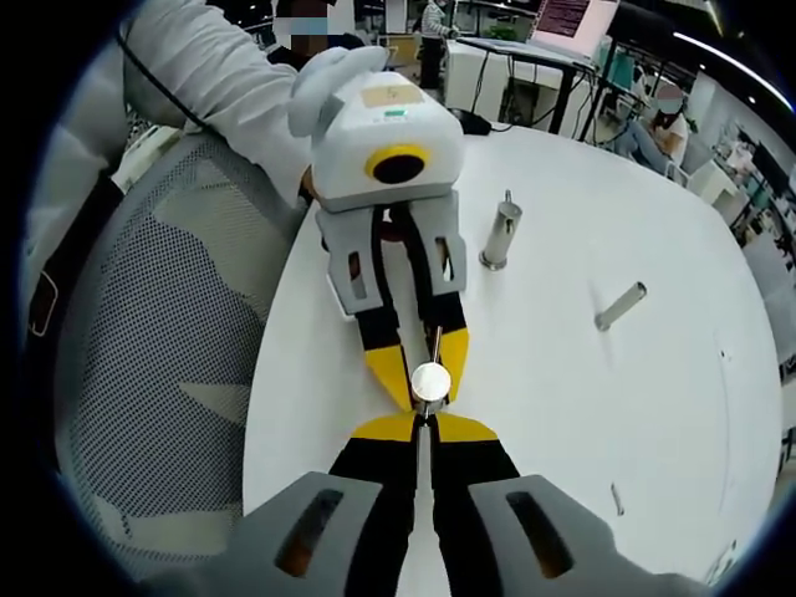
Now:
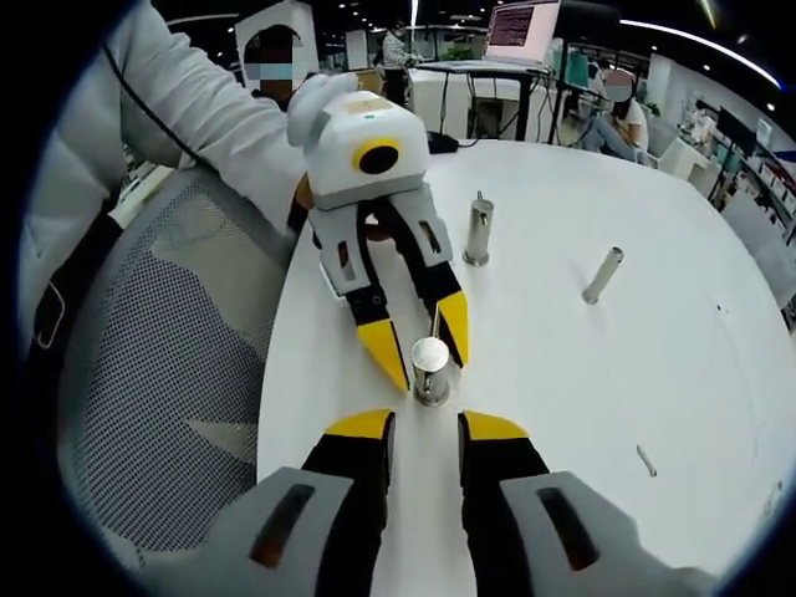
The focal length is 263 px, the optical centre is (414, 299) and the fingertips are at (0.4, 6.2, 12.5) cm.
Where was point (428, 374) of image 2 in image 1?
[428, 402]
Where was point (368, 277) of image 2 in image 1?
[381, 296]
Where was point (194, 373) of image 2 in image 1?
[190, 338]
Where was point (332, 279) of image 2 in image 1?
[339, 292]
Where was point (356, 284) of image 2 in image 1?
[366, 303]
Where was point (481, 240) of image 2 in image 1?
[502, 245]
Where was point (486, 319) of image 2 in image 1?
[496, 328]
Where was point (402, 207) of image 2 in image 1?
[421, 218]
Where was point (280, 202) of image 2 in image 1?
[288, 178]
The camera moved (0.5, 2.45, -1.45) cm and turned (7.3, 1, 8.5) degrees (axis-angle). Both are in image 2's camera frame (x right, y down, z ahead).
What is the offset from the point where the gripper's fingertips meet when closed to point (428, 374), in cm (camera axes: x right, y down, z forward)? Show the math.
In image 1: (428, 402)
Lens distortion: small
Without the rotation = (428, 402) rotated by (-7.3, -1, -8.5) degrees = (443, 439)
Disparity in y = 439 − 374 = 65 px
Pixels from centre = 439 − 299 = 140 px
Depth = (focal length × move down − pixels from centre × move ahead) ÷ disparity = (263 × 2.45 − 140 × (-1.45)) ÷ 65 = (644.35 − (-203)) ÷ 65 = 847.35 ÷ 65 = 13.0 cm
Right of the camera = (x − centre x) × depth ÷ focal length = (428 − 414) × 13.0 ÷ 263 = 0.7 cm
Down from the camera = (y − centre y) × depth ÷ focal length = (374 − 299) × 13.0 ÷ 263 = 3.7 cm
Offset = (right, down, depth) − fingertips = (0.7, 3.7, 13.0) − (0.4, 6.2, 12.5) = (0.3, -2.5, 0.5) cm
Between the fingers? no
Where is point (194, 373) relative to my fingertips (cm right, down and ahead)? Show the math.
In image 1: (190, 338)
Lens distortion: too large to triangulate
Depth by eye ≈ 15.8 cm
Right of the camera ≈ -18.8 cm
Down from the camera ≈ 6.4 cm
Offset = (right, down, depth) − fingertips = (-18.8, 6.4, 15.8) − (0.4, 6.2, 12.5) = (-19.2, 0.2, 3.3) cm
Between the fingers? no
